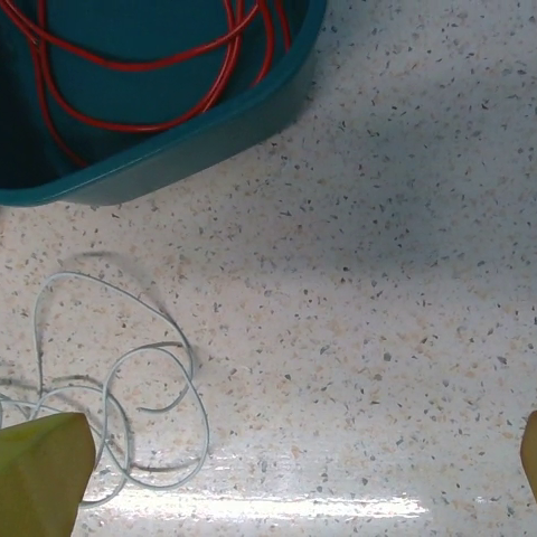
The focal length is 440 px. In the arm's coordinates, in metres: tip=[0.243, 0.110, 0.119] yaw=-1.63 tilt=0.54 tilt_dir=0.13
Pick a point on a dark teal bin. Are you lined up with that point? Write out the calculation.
Dark teal bin: pixel (1, 156)
Spot straight below the gripper: (332, 365)
Gap right in the picture ≈ -0.141 m
Gap up in the picture ≈ 0.093 m
Picture right, in the arm's axes = (cos(yaw), sin(yaw)) = (cos(-1.63), sin(-1.63)) = (-0.059, -0.998)
Picture up, in the arm's axes = (-sin(yaw), cos(yaw)) = (0.998, -0.059)
Move = gap right × picture right + gap up × picture up = -0.141 × (-0.059, -0.998) + 0.093 × (0.998, -0.059) = (0.101, 0.135) m
New position = tip + move = (0.243, 0.110) + (0.101, 0.135) = (0.344, 0.245) m
Distance to move = √(0.101² + 0.135²) = 0.169 m
Lined up (within 0.02 m)? 0.169 ≥ 0.02, so no
